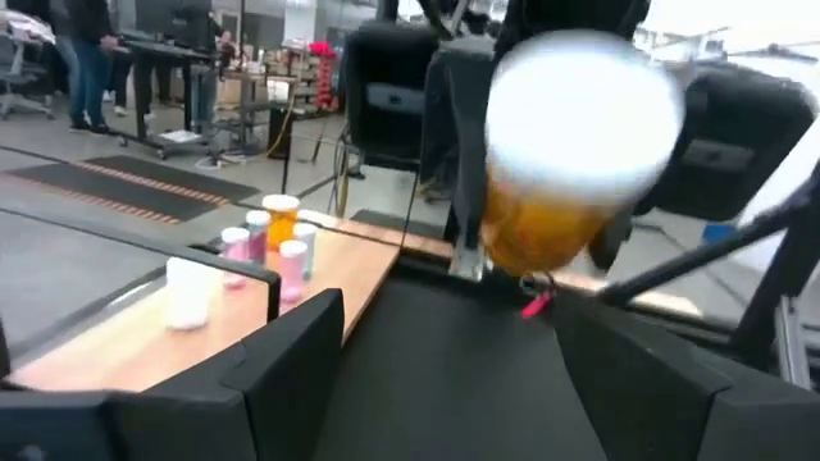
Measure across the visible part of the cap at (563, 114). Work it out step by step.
True span ≈ 4.5 cm
Endpoints: (489, 100), (677, 136)
Span in pixels = √((677 − 489)² + (136 − 100)²) = 191 px
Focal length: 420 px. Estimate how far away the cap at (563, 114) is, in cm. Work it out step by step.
Depth = focal length × true span / span in pixels = 420 × 4.5 / 191 = 9.9 cm
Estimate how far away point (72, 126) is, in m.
3.985
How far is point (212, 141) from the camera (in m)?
4.053
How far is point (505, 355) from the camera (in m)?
0.496
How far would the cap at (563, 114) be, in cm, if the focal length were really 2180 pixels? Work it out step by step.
Depth = focal length × true span / span in pixels = 2180 × 4.5 / 191 = 51.4 cm
